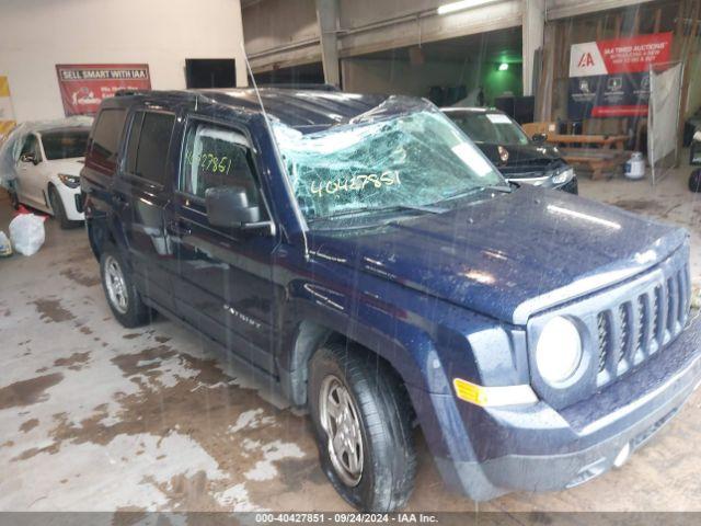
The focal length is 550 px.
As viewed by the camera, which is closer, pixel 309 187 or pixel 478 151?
pixel 309 187

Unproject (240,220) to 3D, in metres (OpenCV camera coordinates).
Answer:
(-0.52, -0.20, 2.62)

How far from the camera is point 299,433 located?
10.4ft

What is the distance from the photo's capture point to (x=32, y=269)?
6984mm

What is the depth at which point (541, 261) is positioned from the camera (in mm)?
2154

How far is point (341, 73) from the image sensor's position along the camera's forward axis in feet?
66.3

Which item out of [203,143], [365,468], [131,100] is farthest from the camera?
[131,100]

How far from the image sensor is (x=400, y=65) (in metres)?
21.2

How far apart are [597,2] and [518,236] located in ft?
37.4

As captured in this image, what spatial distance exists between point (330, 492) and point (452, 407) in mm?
1058

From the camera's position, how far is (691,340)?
2461 mm

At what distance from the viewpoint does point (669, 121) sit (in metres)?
10.7

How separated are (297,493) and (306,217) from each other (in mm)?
1343

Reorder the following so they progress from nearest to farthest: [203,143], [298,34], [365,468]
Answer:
[365,468] → [203,143] → [298,34]

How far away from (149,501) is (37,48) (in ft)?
41.7

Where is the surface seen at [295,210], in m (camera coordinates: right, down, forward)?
(-0.27, -0.25, 2.66)

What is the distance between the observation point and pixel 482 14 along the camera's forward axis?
14.3 metres

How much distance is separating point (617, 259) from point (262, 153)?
66.9 inches

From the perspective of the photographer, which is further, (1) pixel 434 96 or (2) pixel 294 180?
(1) pixel 434 96

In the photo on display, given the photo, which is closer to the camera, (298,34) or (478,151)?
(478,151)

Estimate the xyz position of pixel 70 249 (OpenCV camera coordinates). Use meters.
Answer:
(-3.96, -0.19, 7.84)

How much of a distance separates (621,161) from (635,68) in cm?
226

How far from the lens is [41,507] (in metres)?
2.70
